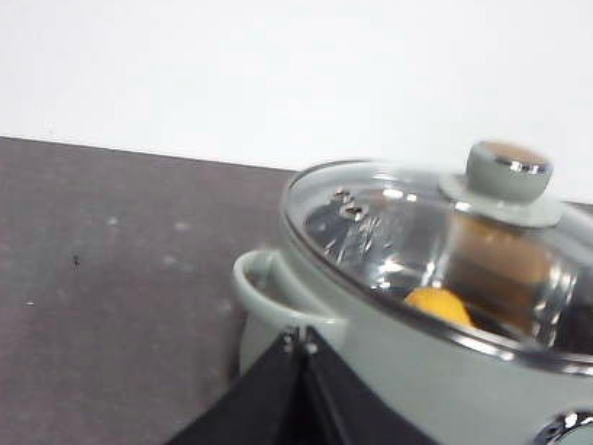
camera-nearest of the point at [238, 28] and the point at [571, 226]: The point at [571, 226]
extra camera distance the point at [177, 308] compared to the point at [382, 303]: 213 mm
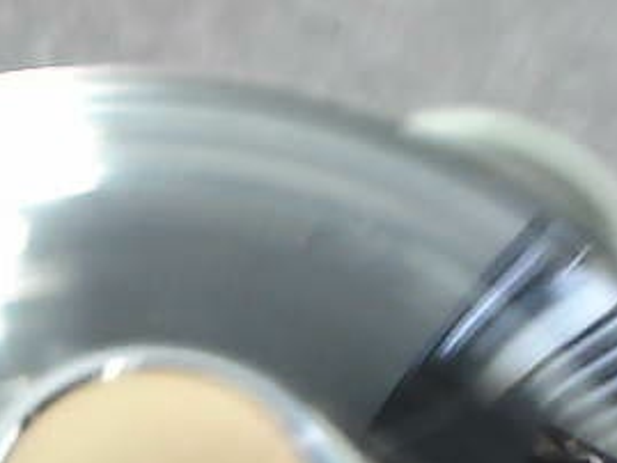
camera-nearest of the point at [122, 129] and the point at [388, 108]: The point at [122, 129]
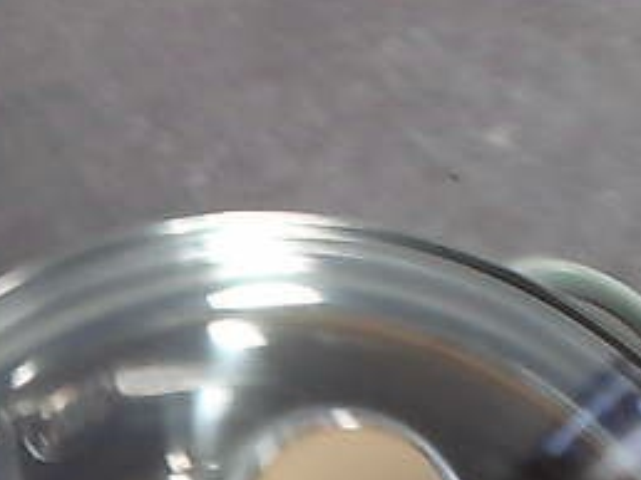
camera-nearest of the point at [515, 187] and the point at [284, 247]: The point at [284, 247]
